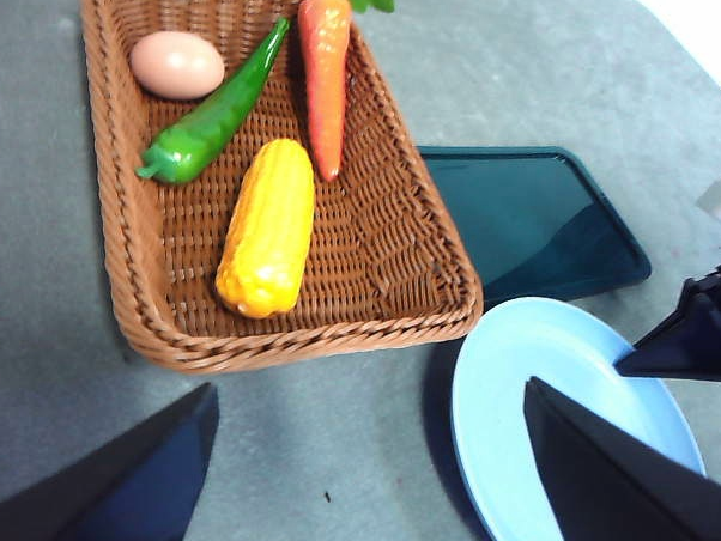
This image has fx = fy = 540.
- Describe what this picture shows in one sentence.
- A brown basket holding an egg, a green pepper, a carrot and a corn cob sits on a grey surface beside a dark tray and a light blue plate, with dark gripper fingers at the edge of the view.
- The carrot at pixel (325, 77) and the basket at pixel (137, 263): distance? Reply in plain English.
- Straight-line distance, the carrot at pixel (325, 77) to the basket at pixel (137, 263): 0.218 metres.
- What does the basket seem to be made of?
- It seems to be made of woven wicker or a similar woven material.
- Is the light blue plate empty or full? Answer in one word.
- Empty
- Please report the distance between the lens and the spot at pixel (343, 46). Reply in plain English.
- Looking through the camera, the spot at pixel (343, 46) is about 0.409 metres away.
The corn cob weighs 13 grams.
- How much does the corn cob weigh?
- The corn cob weighs 13 grams.
- quick q: the basket at pixel (137, 263) farther from cam than the spot at pixel (338, 89)?
- no
- Which is nearer to the camera, would you say: the carrot at pixel (325, 77) or the corn at pixel (270, 228)? Reply in plain English.
- In the comparison between the carrot at pixel (325, 77) and the corn at pixel (270, 228), the closer to the camera is the corn.
